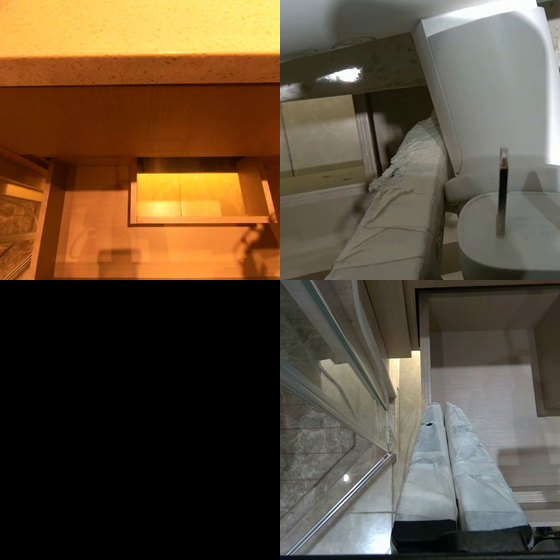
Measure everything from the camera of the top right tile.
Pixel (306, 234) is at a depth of 70.2cm.
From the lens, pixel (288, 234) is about 69.5cm away.
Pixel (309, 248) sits 70.3cm from the camera.
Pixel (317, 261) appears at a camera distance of 70.8cm.
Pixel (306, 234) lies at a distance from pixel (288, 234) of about 2.8cm.
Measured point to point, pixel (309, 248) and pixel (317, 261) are 2.9cm apart.
